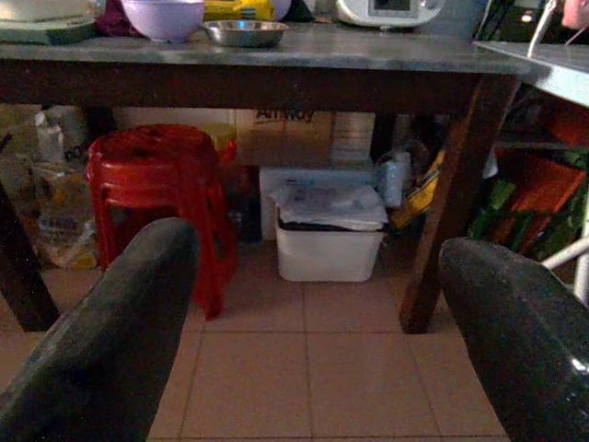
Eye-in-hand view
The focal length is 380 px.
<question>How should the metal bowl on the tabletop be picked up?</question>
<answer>grip it by the rim and keep it level</answer>
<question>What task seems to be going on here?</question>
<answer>The open gripper is facing the storage area under a table, but no clear task has started yet.</answer>
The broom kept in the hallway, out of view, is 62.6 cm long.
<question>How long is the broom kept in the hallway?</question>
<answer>62.6 cm</answer>
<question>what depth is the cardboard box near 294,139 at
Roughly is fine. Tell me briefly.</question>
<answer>Looks like 117cm.</answer>
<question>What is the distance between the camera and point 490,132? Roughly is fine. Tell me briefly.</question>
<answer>Somewhere near 70cm.</answer>
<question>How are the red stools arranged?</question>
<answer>stacked together</answer>
